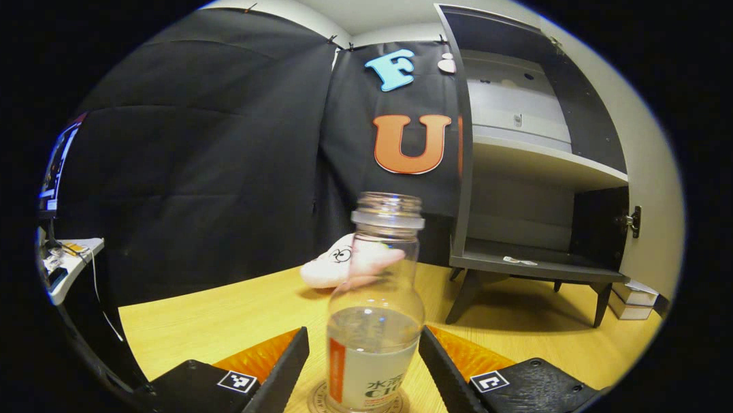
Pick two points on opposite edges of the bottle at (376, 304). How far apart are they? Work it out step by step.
Actual span ≈ 5.4 cm
Opposite edges: (329, 301), (423, 307)
Apparent span = √((423 − 329)² + (307 − 301)²) = 94 px
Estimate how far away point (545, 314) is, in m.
0.309
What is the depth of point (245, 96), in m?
0.569
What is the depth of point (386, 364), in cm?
10.2
